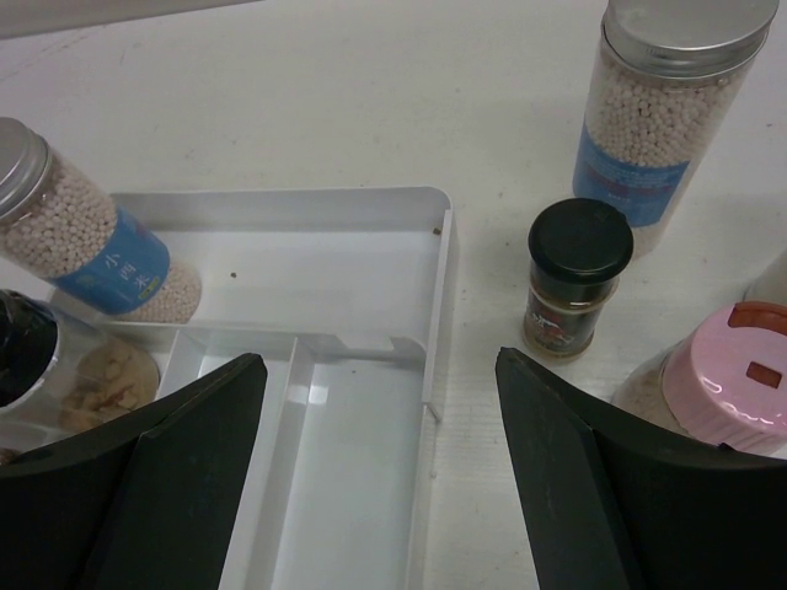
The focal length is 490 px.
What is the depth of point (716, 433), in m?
0.167
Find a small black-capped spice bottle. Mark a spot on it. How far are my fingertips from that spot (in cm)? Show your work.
Where the fingertips would meet: pixel (379, 362), depth ~ 14.9 cm
Small black-capped spice bottle: pixel (581, 240), depth ~ 19.4 cm
Ahead = object depth - fingertip depth = 19.4 - 14.9 = 4.5 cm
Right of the fingertips ~ 7.9 cm
Down from the fingertips ~ -4.3 cm
Straight-line distance = sqrt(ahead**2 + right**2 + down**2) = sqrt(4.5**2 + 7.9**2 + (-4.3)**2) = 10.1 cm
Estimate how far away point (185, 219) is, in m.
0.367
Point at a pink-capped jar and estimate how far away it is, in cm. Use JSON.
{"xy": [715, 390], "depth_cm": 15.8}
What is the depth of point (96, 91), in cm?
49.5
